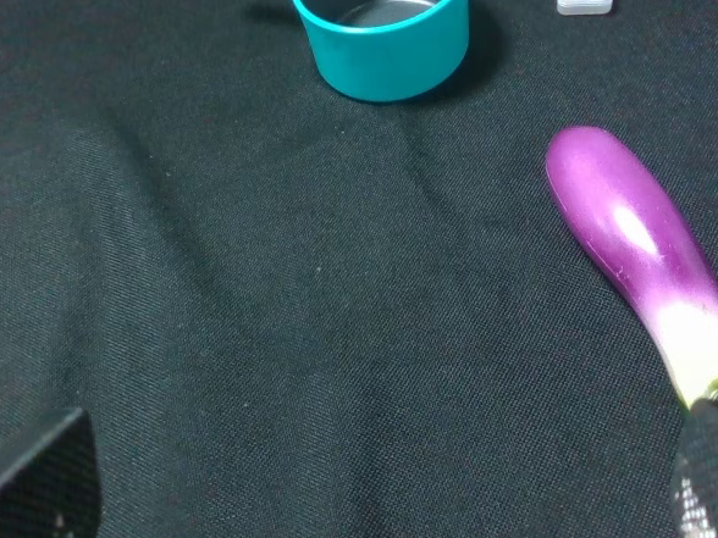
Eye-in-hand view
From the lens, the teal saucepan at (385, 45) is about 446 millimeters away.
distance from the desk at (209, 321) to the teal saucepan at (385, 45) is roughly 194 millimeters
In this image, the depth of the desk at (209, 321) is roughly 416 millimeters.
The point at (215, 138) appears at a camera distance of 491 millimeters.
